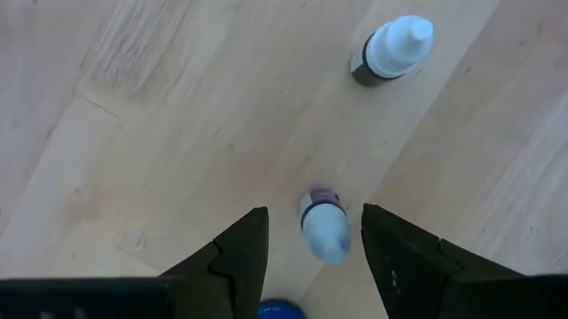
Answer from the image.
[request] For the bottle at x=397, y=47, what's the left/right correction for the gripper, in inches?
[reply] 0.9 in to the right.
